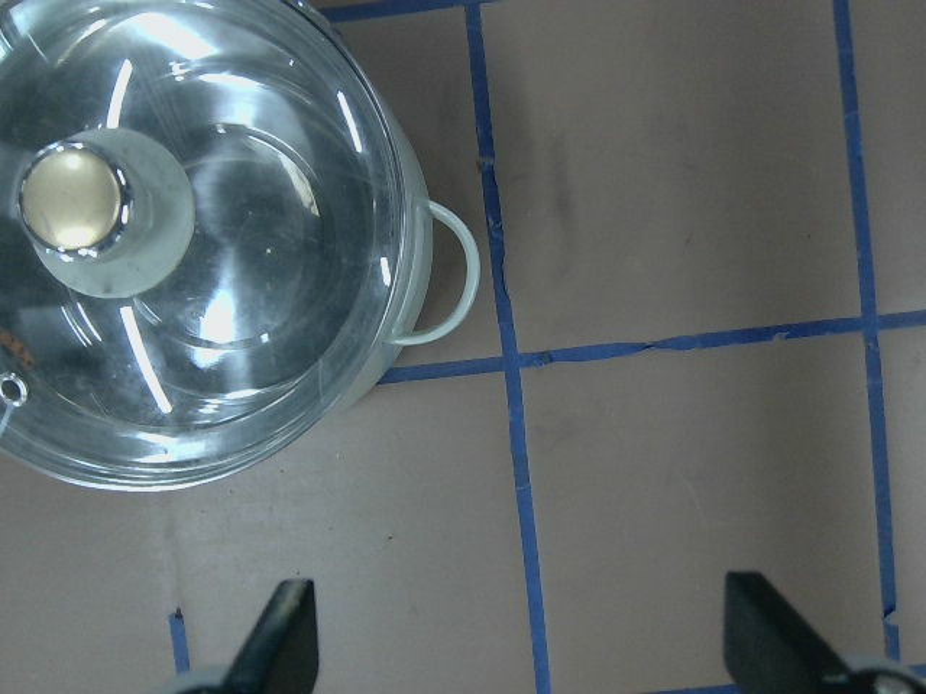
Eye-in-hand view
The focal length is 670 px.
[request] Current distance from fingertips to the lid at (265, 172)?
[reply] about 270 millimeters
